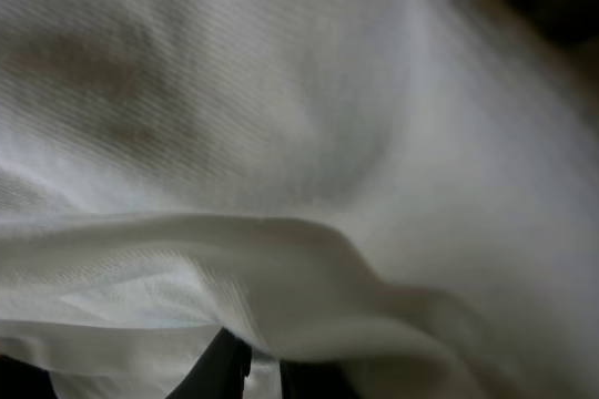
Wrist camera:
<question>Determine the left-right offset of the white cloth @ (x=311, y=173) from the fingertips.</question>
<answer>Right: 1.0 cm.</answer>
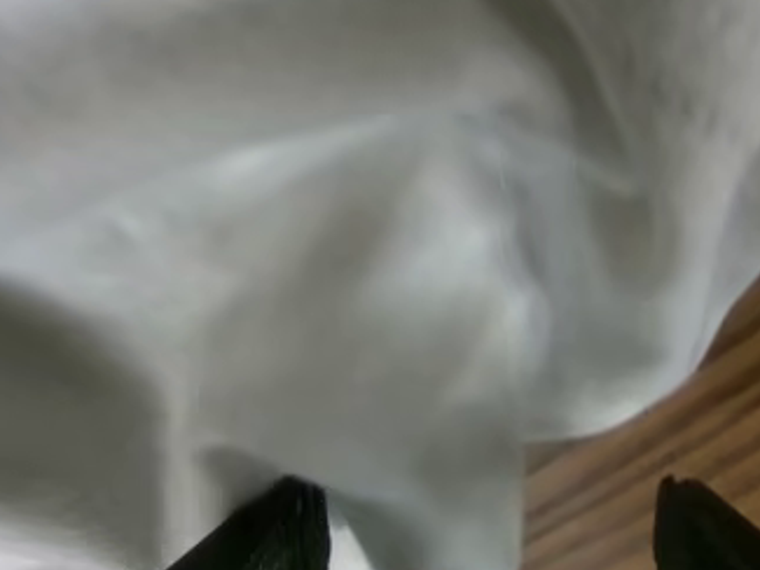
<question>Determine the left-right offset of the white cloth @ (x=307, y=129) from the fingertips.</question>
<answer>Left: 1.8 cm.</answer>
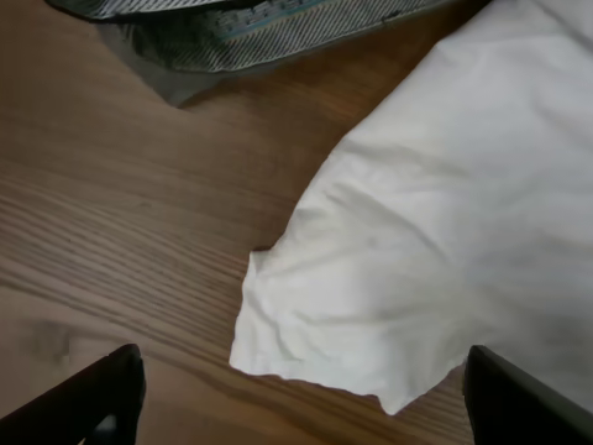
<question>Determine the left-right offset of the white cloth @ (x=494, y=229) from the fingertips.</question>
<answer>Right: 13.7 cm.</answer>
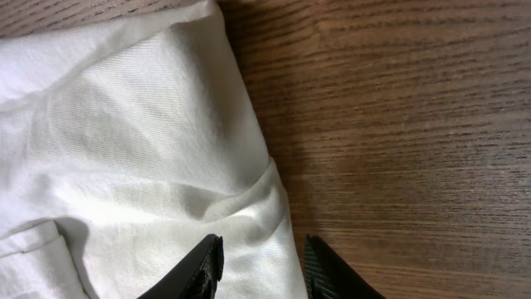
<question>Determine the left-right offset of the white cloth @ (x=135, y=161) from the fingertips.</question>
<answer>Left: 6.0 cm.</answer>
